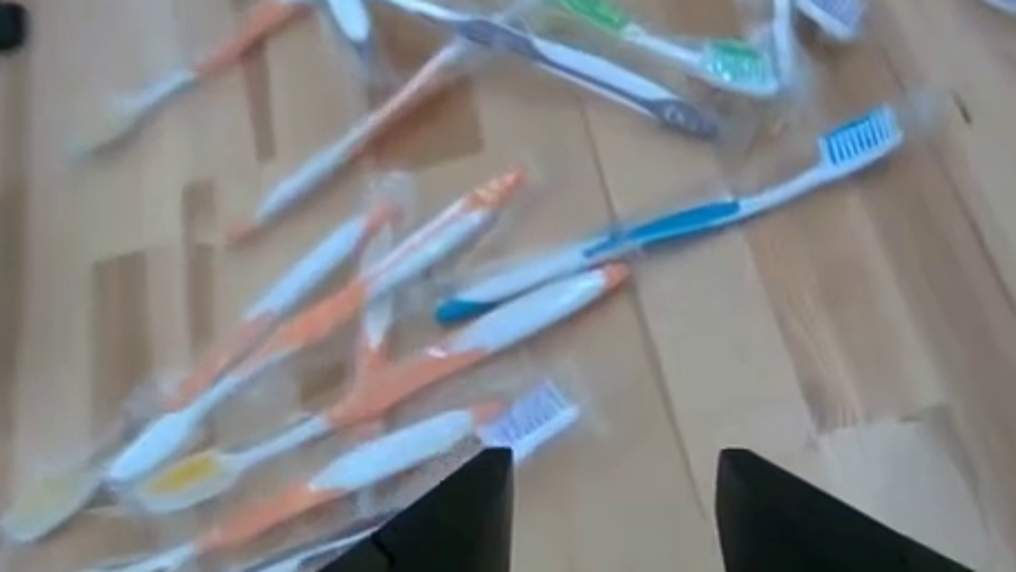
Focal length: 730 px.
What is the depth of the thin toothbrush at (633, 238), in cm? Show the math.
Actual size ≈ 18.3 cm
Endpoints: (440, 320), (899, 126)
Size in pixels = √((899 − 440)² + (320 − 126)²) = 498 px
Depth = focal length × actual size ÷ size in pixels = 730 × 18.3 ÷ 498 = 26.8 cm
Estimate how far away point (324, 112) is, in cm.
31.7
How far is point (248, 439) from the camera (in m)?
0.269
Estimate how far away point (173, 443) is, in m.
0.274
